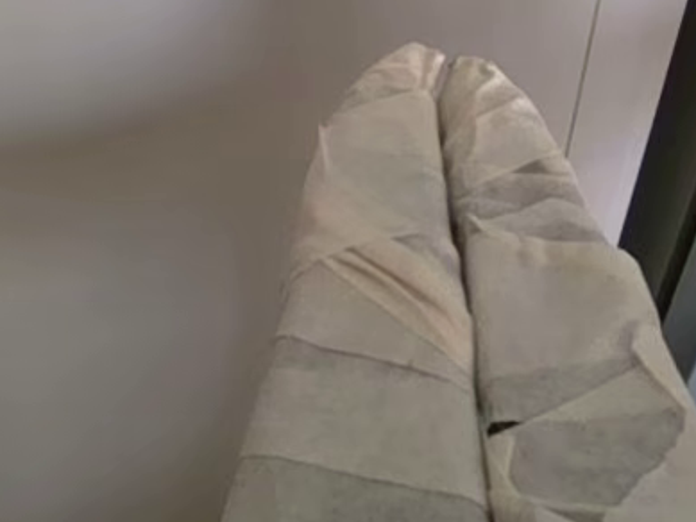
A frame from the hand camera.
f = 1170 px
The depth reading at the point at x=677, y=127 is 820 mm.
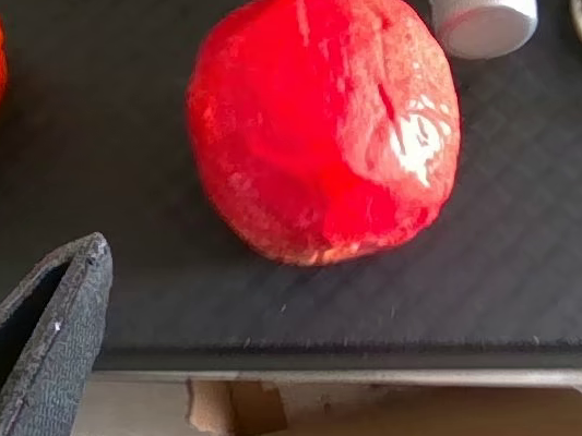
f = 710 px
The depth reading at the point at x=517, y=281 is 232 mm.
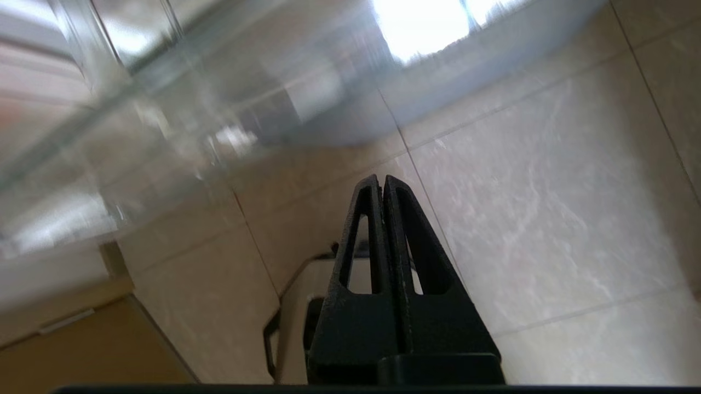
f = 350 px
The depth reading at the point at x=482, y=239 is 1017 mm.
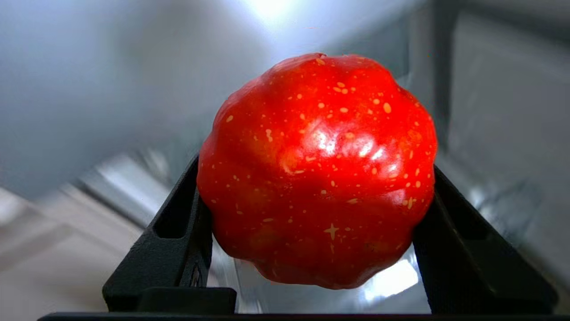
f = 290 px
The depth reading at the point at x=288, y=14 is 291 mm.
